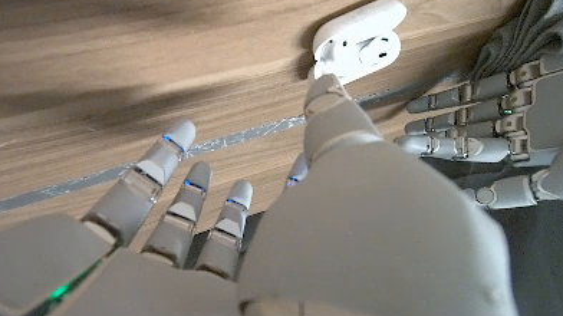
Camera distance of the surface at x=273, y=129?
[A] 12.2 inches
[B] 22.4 inches
-> A
Now determine: the surface at x=287, y=165 or the surface at x=427, y=33, which is farther from the camera?
[A] the surface at x=287, y=165
[B] the surface at x=427, y=33
-> A
Depth of the surface at x=66, y=22 from the viewer?
[A] 5.4 inches
[B] 3.7 inches
-> A
Estimate how far from the lens the surface at x=256, y=109 is.
[A] 3.9 inches
[B] 10.6 inches
[C] 6.4 inches
[D] 2.3 inches
-> B
What margin of depth does the surface at x=534, y=216 have over the surface at x=450, y=19?
[A] 18.5 inches
[B] 9.7 inches
-> A
